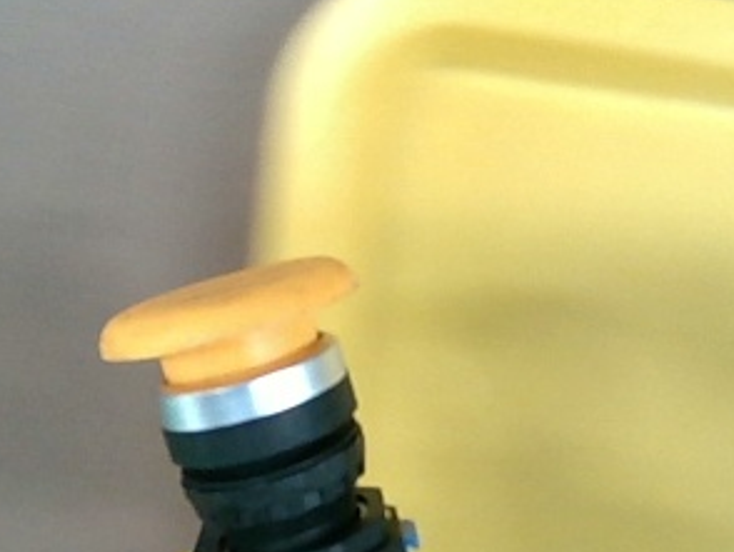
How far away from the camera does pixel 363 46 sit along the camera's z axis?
0.21 meters

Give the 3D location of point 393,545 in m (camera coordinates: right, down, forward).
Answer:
(0.004, 0.040, 0.140)

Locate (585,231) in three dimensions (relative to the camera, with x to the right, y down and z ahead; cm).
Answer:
(5.6, -1.1, 24.6)

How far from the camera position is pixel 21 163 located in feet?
0.81

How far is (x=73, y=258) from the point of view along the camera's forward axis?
25.3 cm

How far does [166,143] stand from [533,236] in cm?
9.5

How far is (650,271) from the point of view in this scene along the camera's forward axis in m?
0.25

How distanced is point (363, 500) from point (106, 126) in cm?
13.7

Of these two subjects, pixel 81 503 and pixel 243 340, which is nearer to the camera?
pixel 243 340

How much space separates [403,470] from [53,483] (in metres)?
0.10

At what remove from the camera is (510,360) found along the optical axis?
0.25 m

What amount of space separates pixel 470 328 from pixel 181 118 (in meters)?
0.09

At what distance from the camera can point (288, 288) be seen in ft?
0.46

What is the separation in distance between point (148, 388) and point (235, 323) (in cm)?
13.3

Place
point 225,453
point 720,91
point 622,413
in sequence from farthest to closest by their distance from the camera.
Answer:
point 622,413, point 720,91, point 225,453

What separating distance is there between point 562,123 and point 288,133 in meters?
0.07

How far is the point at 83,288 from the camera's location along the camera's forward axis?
0.26m

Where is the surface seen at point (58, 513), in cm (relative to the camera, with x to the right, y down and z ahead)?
(-8.6, 6.7, 27.0)

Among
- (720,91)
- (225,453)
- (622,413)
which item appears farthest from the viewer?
(622,413)

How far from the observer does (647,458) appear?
0.26 m

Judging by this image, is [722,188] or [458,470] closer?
[722,188]

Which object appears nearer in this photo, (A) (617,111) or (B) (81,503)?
(A) (617,111)

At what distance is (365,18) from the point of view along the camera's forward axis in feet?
0.68
